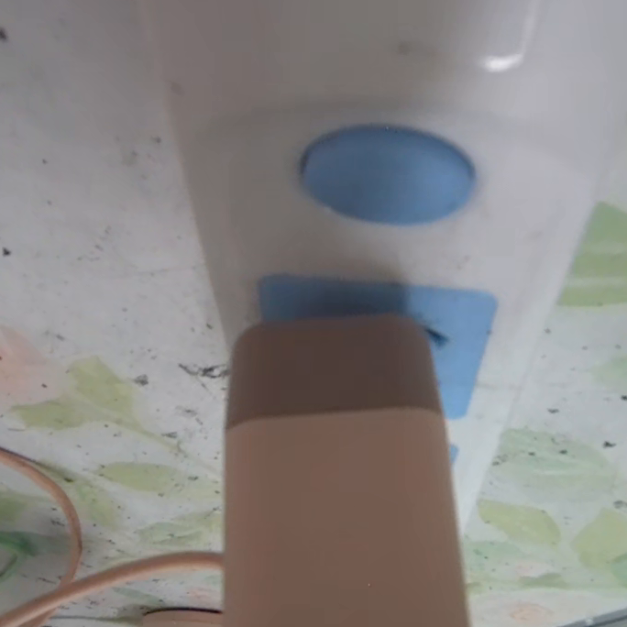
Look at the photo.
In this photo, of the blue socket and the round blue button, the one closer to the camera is the round blue button.
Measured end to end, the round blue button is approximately 20 millimeters.
